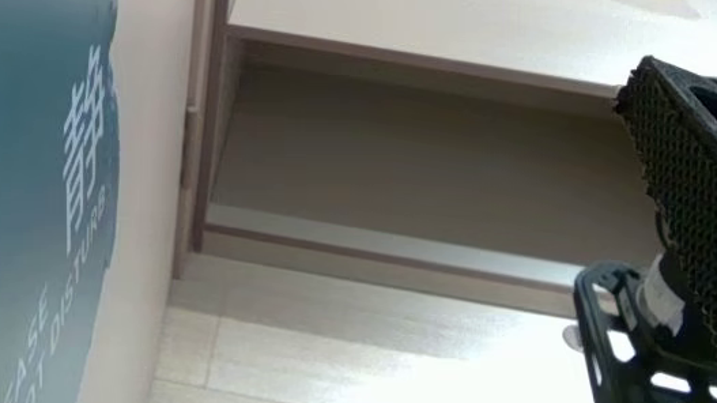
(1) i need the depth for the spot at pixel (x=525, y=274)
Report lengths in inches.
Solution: 56.6 in.
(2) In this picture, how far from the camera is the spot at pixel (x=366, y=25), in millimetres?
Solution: 1238 mm.
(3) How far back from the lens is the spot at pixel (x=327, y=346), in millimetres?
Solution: 1293 mm.
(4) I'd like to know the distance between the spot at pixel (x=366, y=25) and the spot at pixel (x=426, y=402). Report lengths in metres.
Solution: 0.530 m.
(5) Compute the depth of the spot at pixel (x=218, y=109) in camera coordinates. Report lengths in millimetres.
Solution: 1220 mm.
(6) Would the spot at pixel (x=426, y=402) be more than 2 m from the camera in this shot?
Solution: No.
